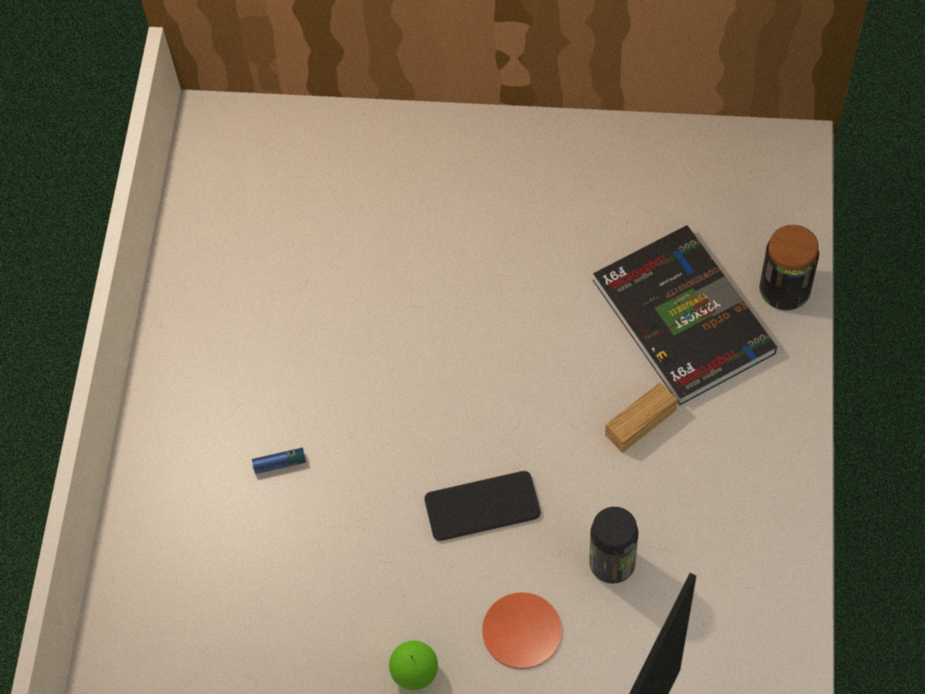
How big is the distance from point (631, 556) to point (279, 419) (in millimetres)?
528

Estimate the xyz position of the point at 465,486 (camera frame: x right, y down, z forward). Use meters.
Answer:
(0.004, 0.185, 2.546)

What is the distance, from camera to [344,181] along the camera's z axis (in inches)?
109.96

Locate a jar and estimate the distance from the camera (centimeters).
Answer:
[789, 267], 255.9 centimeters

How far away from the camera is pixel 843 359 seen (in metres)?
3.59

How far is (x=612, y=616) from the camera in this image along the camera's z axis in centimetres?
246.0

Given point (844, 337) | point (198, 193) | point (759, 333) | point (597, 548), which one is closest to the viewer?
point (597, 548)

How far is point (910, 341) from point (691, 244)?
41.41 inches

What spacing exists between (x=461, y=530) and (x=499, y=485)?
80mm

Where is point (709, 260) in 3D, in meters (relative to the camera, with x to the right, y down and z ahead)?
(0.344, -0.121, 2.680)

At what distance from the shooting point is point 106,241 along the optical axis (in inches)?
101.75

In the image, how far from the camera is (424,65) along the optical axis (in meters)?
2.78

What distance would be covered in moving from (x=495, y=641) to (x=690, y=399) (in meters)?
0.43

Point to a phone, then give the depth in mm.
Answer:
(482, 505), 2532 mm

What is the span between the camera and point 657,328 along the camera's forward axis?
2632 millimetres

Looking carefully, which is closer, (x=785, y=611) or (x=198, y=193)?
(x=785, y=611)

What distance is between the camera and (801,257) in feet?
8.39

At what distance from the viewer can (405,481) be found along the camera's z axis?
2.56 m

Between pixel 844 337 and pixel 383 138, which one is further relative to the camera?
pixel 844 337
